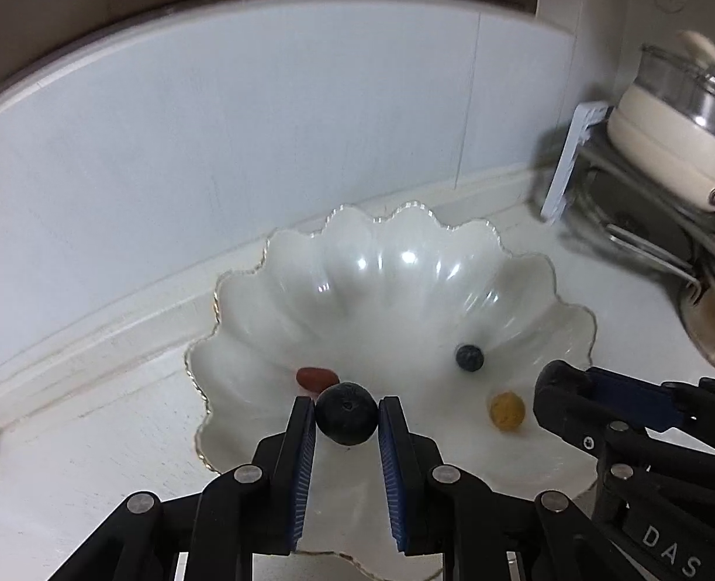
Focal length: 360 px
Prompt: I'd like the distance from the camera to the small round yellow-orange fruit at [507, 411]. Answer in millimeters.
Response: About 235 mm from the camera.

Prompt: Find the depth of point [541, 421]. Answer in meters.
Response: Maybe 0.130 m.

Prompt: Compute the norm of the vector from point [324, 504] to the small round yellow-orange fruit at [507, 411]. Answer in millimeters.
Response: Roughly 143 mm.

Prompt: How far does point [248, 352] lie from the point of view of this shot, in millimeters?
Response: Roughly 253 mm from the viewpoint.

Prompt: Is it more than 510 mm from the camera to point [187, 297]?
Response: No.

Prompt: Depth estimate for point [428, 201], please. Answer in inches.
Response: Roughly 14.4 in.

